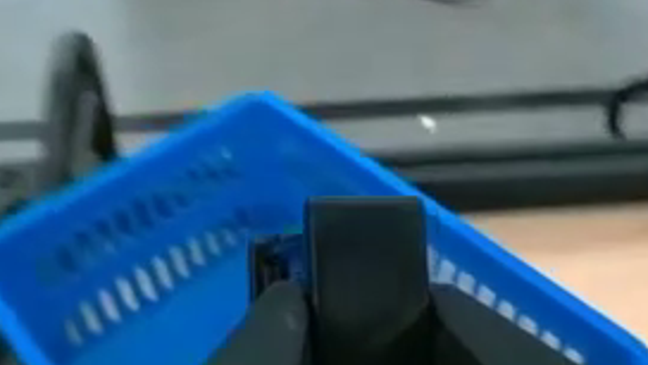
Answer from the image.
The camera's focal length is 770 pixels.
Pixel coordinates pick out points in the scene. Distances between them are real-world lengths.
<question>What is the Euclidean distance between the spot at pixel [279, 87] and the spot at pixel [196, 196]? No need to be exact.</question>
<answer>61 inches</answer>
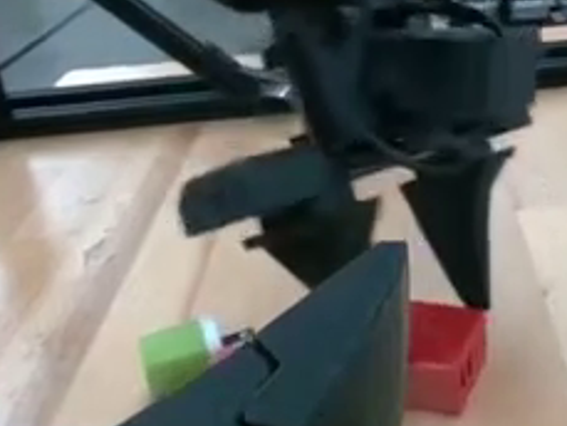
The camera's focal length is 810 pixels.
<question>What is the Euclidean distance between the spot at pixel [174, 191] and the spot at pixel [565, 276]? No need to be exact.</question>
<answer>11 inches</answer>
